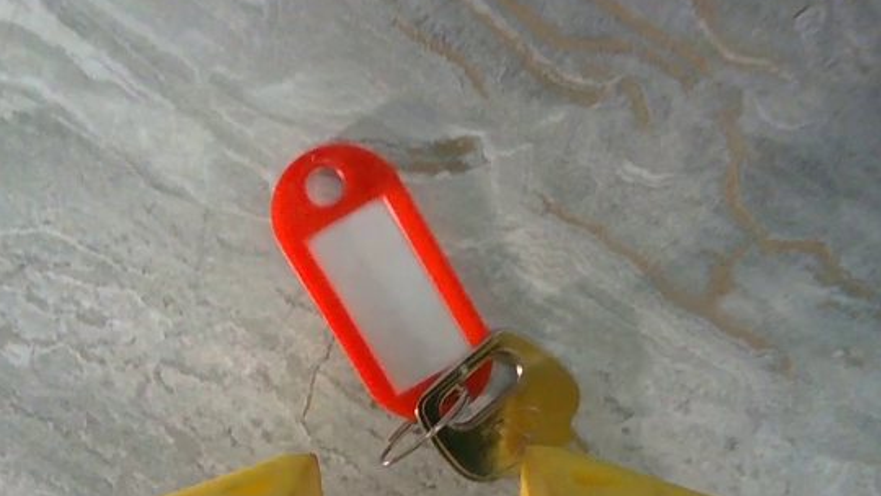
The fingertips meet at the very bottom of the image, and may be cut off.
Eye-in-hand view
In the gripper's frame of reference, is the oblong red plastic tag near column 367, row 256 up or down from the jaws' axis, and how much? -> Up: 2.5 cm.
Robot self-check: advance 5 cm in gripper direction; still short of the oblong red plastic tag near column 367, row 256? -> No.
